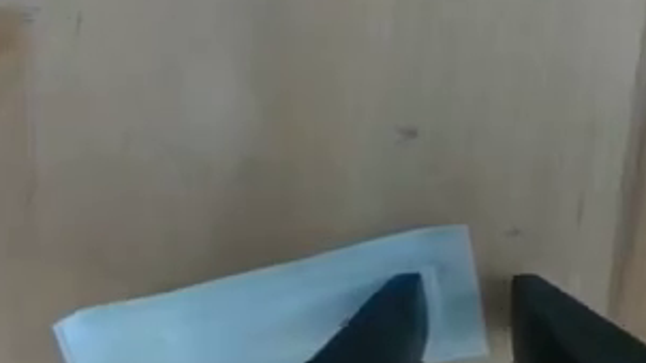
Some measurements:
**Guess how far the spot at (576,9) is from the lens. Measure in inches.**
3.2 in

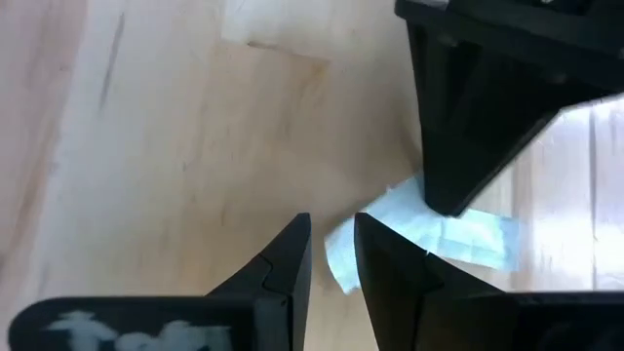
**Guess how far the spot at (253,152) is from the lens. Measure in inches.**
4.2 in

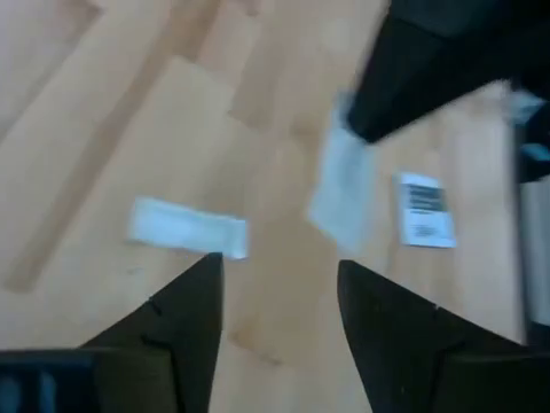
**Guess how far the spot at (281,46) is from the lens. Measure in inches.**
10.5 in

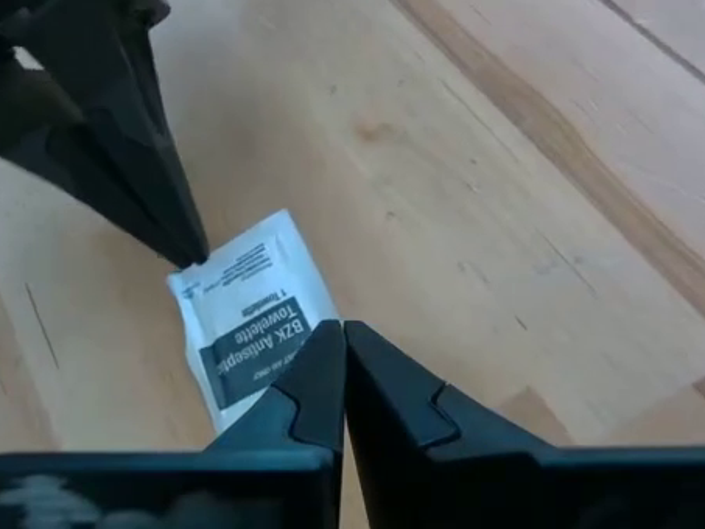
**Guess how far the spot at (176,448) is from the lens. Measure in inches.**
6.0 in

